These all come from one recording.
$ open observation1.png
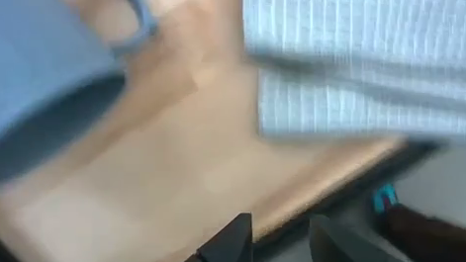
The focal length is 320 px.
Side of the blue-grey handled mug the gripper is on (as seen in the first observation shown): right
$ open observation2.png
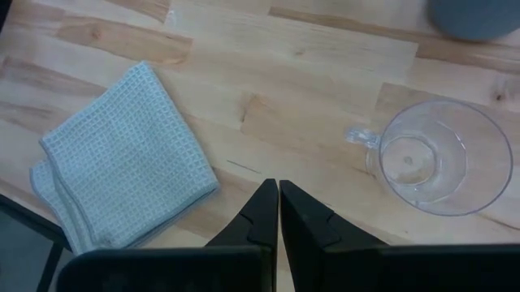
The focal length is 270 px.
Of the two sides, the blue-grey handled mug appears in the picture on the right.
